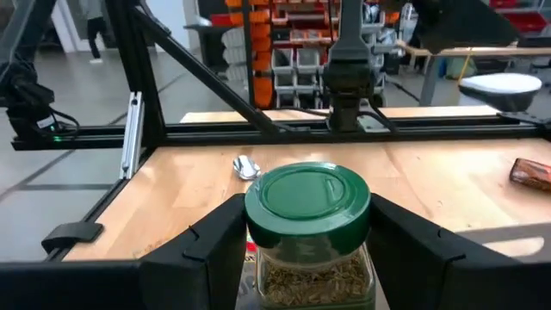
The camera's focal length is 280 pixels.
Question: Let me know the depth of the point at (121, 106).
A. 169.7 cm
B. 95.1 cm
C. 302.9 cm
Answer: C

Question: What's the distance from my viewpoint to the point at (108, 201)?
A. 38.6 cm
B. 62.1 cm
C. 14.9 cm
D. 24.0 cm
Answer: A

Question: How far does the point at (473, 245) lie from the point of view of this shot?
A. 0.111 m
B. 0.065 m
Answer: B

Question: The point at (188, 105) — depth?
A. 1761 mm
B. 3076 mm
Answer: B

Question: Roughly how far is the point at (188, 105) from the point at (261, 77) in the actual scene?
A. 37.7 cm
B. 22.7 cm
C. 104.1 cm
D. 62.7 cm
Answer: C

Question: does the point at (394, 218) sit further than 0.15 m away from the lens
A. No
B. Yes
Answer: A

